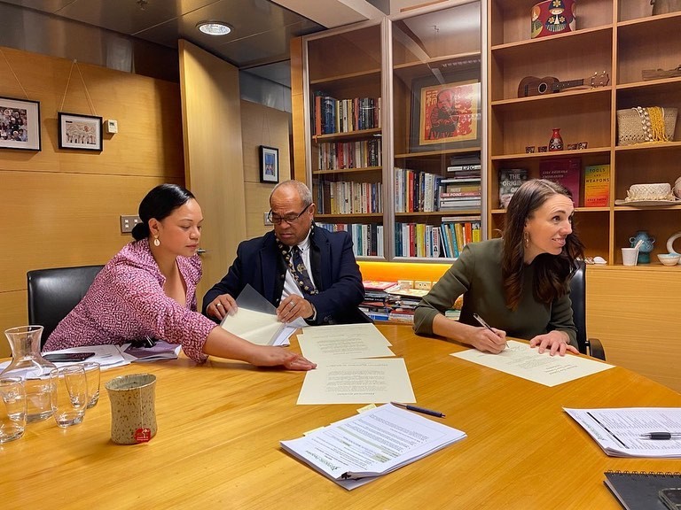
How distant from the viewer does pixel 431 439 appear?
92cm

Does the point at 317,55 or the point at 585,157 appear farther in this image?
the point at 317,55

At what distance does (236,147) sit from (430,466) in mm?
3514

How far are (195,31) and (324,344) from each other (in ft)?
9.01

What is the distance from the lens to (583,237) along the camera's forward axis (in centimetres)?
304

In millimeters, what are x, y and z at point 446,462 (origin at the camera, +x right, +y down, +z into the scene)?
(183, 360, 854)

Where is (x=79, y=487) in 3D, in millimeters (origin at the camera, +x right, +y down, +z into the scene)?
(-420, 374, 793)

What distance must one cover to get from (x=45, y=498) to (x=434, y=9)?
3149mm

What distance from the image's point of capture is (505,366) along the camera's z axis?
1.38 m

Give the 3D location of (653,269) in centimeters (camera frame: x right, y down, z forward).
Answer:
(163, 8, 256)

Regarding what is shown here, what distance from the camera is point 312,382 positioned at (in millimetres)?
1259

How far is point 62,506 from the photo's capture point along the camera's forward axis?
74cm

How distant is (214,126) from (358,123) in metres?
1.10

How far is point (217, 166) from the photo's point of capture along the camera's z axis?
373cm

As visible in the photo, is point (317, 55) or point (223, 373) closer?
point (223, 373)

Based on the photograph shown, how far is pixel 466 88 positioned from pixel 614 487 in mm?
2681

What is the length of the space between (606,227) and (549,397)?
7.16 feet

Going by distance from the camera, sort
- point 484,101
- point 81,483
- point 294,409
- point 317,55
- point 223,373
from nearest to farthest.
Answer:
point 81,483 < point 294,409 < point 223,373 < point 484,101 < point 317,55

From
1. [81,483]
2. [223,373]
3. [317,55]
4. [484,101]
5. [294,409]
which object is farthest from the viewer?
[317,55]

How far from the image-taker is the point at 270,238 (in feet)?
7.83

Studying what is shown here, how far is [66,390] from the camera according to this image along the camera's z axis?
1031 millimetres

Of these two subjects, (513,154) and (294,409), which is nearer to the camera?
(294,409)

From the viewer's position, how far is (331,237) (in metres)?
2.43
